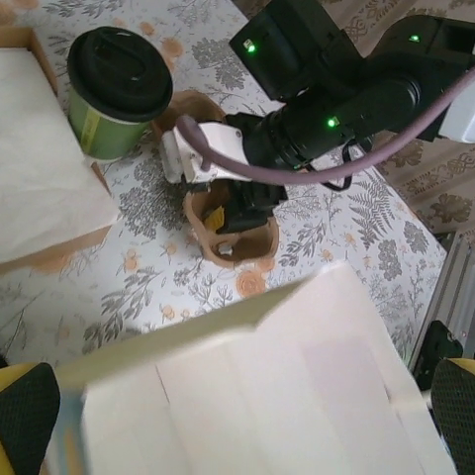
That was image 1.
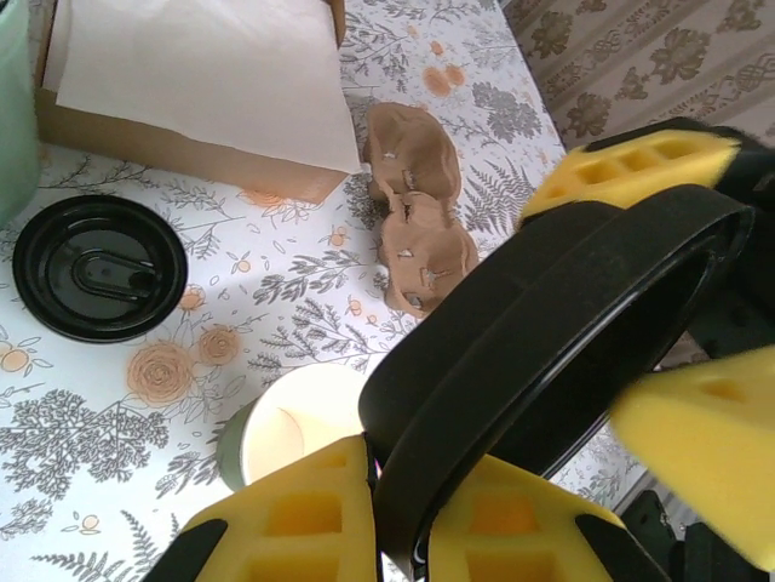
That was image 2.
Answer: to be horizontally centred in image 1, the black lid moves right.
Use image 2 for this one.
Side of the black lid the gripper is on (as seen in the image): right
